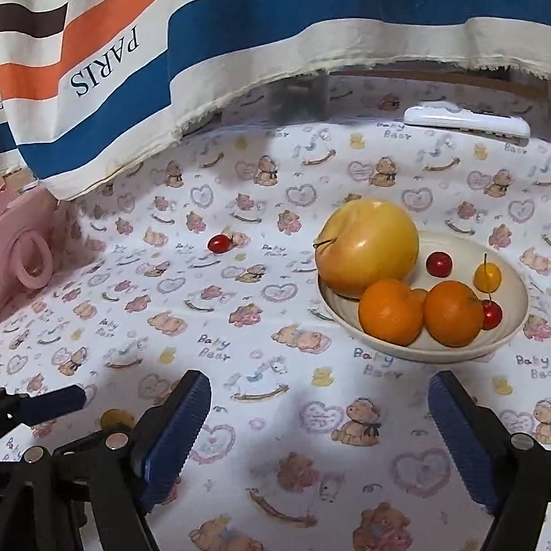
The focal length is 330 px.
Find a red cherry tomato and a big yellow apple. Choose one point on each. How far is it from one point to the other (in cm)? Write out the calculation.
Red cherry tomato: at (439, 264), depth ≈ 30.8 cm
Big yellow apple: at (368, 242), depth ≈ 24.3 cm
Difference across the image ≈ 8.3 cm
Depth difference = 30.8 − 24.3 = 6.5 cm
Straight-line distance = √(difference across the image² + depth difference²) = √(8.3² + 6.5²) = 10.5 cm
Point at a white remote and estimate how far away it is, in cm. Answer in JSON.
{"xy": [442, 113], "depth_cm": 29.0}
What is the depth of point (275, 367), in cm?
23.6
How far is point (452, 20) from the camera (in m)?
0.250
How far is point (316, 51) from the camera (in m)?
0.232
